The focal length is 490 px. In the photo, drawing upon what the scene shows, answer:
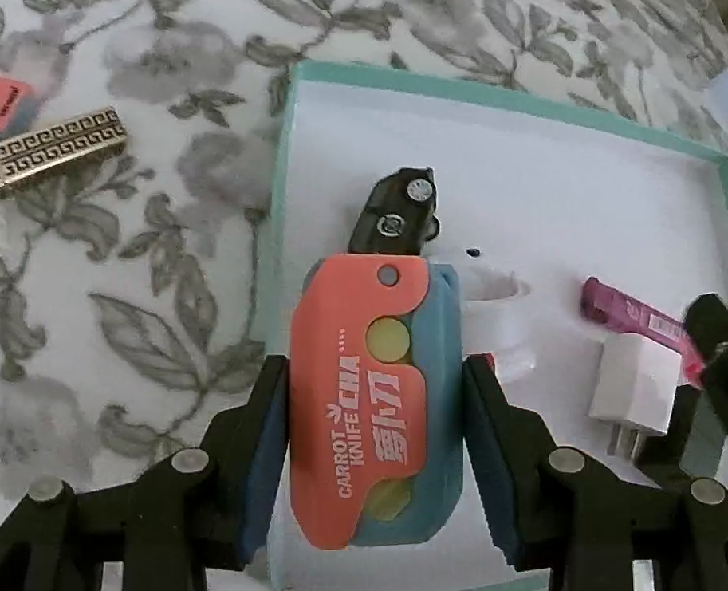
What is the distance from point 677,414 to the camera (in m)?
0.214

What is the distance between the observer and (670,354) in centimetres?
20.9

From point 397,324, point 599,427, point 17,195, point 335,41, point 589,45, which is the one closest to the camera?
point 397,324

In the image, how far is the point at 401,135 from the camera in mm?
234

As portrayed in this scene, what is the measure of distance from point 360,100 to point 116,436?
0.191 metres

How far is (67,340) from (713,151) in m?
0.384

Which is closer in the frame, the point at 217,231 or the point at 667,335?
the point at 217,231

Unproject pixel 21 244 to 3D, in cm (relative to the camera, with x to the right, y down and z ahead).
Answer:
(-15.8, -1.9, 18.5)

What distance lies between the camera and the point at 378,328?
0.362ft

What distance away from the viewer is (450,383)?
11.1 cm

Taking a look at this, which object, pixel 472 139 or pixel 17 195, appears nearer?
pixel 17 195

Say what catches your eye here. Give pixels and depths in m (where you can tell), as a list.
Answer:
- white reel (498, 327)
- black car (396, 211): 0.193 m
- purple pen (638, 315): 0.229 m

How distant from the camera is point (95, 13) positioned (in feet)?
0.707

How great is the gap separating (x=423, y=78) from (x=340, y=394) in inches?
6.60

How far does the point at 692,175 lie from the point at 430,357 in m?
0.286

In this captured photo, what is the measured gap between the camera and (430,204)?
19.6 cm

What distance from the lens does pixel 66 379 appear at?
0.179 metres

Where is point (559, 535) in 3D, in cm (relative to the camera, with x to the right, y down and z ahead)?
(3.1, 3.9, 6.7)
